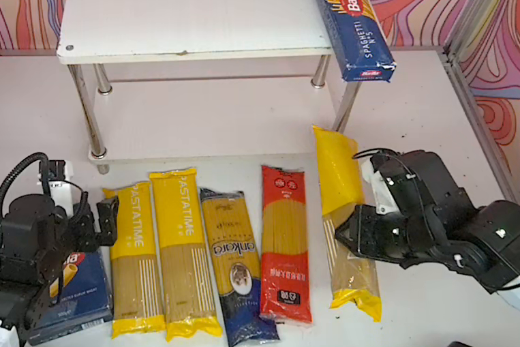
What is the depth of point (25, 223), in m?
0.604
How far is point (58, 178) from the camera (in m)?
0.718
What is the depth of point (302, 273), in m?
0.864
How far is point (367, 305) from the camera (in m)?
0.674
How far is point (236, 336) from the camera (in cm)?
79.7
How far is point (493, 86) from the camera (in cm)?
113.0
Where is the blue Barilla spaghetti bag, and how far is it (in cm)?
(366, 59), 69.2 cm
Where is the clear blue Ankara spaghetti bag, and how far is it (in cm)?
(248, 312), 81.8 cm
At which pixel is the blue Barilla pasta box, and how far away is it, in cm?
(82, 295), 79.2 cm
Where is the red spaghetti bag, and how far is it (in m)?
(285, 275), 0.854 m
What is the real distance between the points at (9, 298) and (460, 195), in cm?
52.7
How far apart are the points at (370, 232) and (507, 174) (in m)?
0.616
